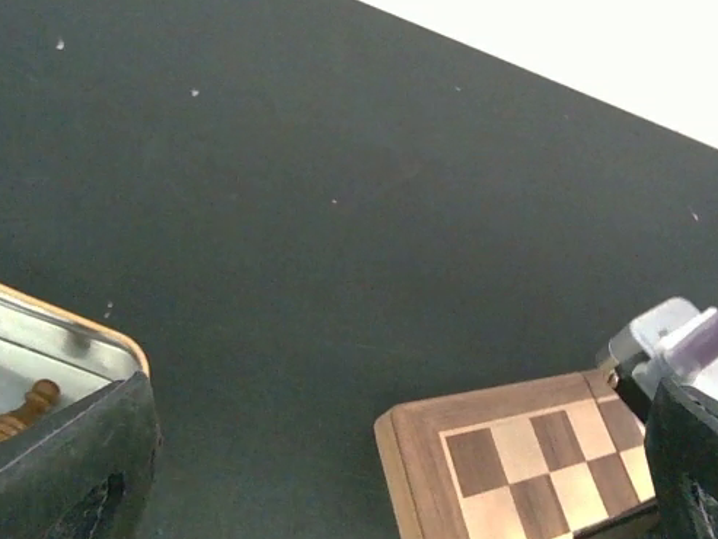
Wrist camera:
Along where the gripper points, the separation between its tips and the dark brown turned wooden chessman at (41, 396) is four inches.
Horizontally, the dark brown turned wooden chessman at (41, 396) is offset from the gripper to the left.
